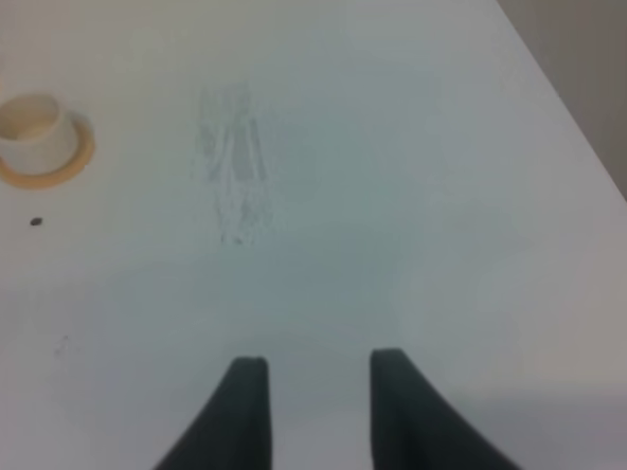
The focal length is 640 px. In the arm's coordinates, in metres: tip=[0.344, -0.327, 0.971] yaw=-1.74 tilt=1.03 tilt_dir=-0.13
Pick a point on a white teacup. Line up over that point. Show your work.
White teacup: pixel (16, 128)
Spot straight below the gripper: below the picture
Error right in the picture ≈ -0.217 m
Error up in the picture ≈ 0.293 m
Picture right, in the arm's axes = (cos(yaw), sin(yaw)) = (cos(-1.74), sin(-1.74)) = (-0.168, -0.986)
Picture up, in the arm's axes = (-sin(yaw), cos(yaw)) = (0.986, -0.168)
Move = error right × picture right + error up × picture up = -0.217 × (-0.168, -0.986) + 0.293 × (0.986, -0.168) = (0.325, 0.165) m
New position = tip + move = (0.344, -0.327) + (0.325, 0.165) = (0.669, -0.162) m
Length of the move = √(0.325² + 0.165²) = 0.364 m
Lined up before moving (within 0.02 m)? 0.364 ≥ 0.02, so no
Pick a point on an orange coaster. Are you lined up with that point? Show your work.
Orange coaster: pixel (45, 181)
Spot straight below the gripper: below the picture
Error right in the picture ≈ -0.196 m
Error up in the picture ≈ 0.257 m
Picture right, in the arm's axes = (cos(yaw), sin(yaw)) = (cos(-1.74), sin(-1.74)) = (-0.168, -0.986)
Picture up, in the arm's axes = (-sin(yaw), cos(yaw)) = (0.986, -0.168)
Move = error right × picture right + error up × picture up = -0.196 × (-0.168, -0.986) + 0.257 × (0.986, -0.168) = (0.286, 0.150) m
New position = tip + move = (0.344, -0.327) + (0.286, 0.150) = (0.630, -0.177) m
Length of the move = √(0.286² + 0.150²) = 0.323 m
Lined up (within 0.02 m)? 0.323 ≥ 0.02, so no
